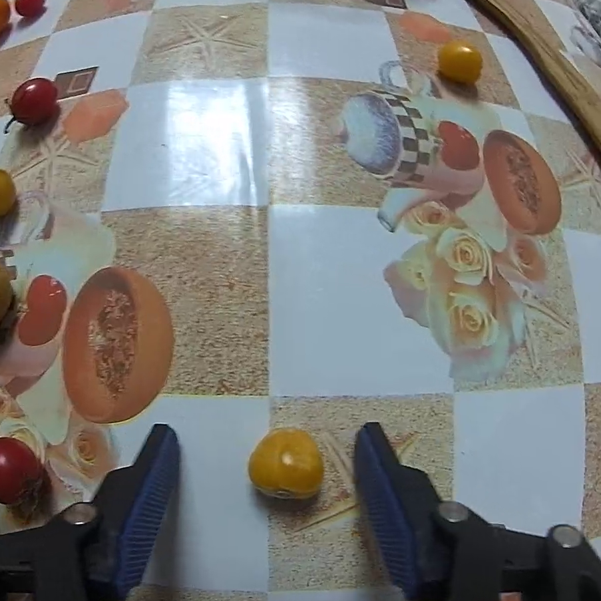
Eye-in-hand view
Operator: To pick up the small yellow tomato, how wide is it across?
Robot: about 2 cm
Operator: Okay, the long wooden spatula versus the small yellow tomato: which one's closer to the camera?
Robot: the small yellow tomato
